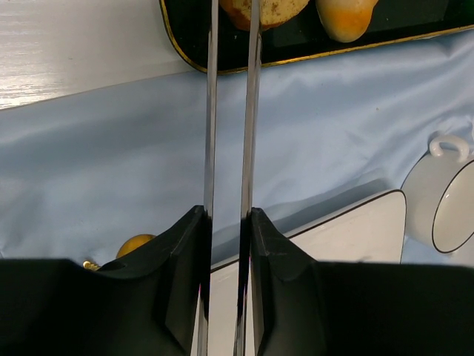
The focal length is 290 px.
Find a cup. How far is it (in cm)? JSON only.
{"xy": [438, 188], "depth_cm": 27.7}
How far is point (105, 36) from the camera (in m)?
0.159
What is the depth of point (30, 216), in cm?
15.9
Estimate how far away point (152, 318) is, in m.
0.062
